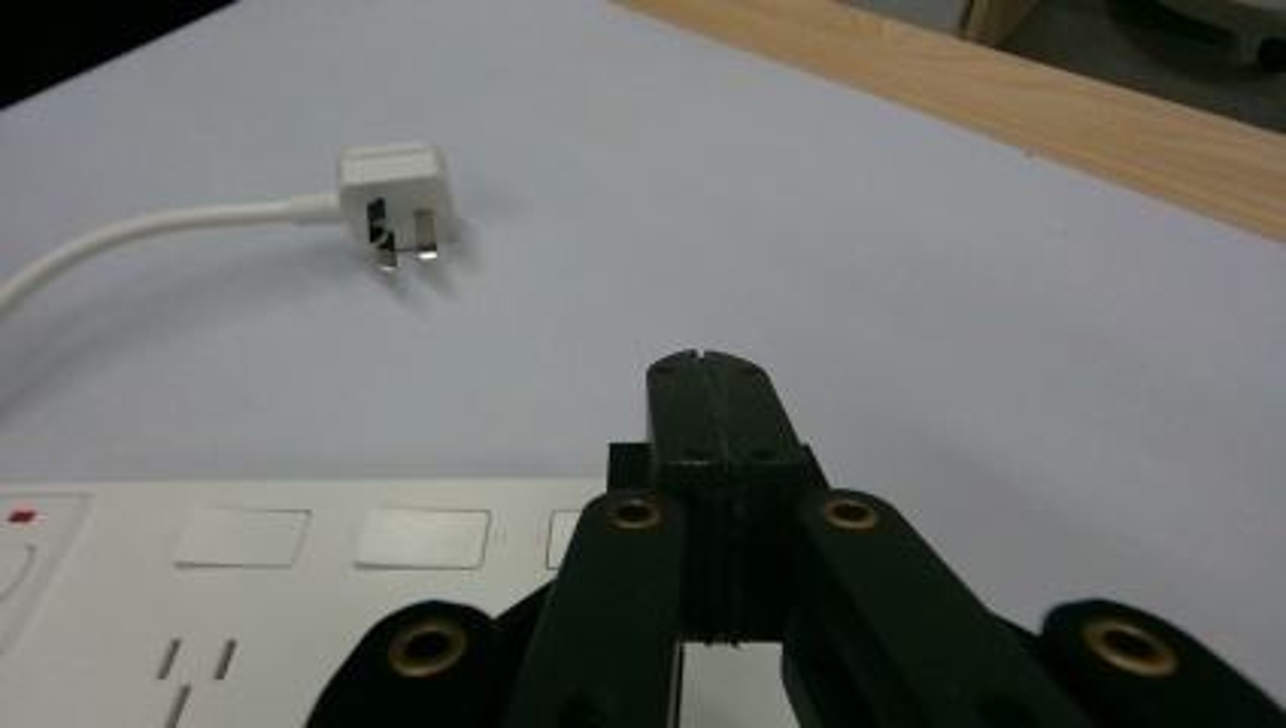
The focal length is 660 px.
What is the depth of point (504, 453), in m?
0.188
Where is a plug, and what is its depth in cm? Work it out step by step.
Location: (395, 186)
Endpoints: (386, 145), (405, 250)
Size in pixels = sqrt((405 - 386)**2 + (250 - 145)**2) = 107 px
Physical size ~ 3.6 cm
Distance from the camera = focal length * physical size / size in pixels = 660 * 3.6 / 107 = 22.2 cm
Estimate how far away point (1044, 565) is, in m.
0.157
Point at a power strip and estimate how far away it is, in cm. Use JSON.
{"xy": [195, 593], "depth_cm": 14.5}
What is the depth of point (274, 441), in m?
0.197
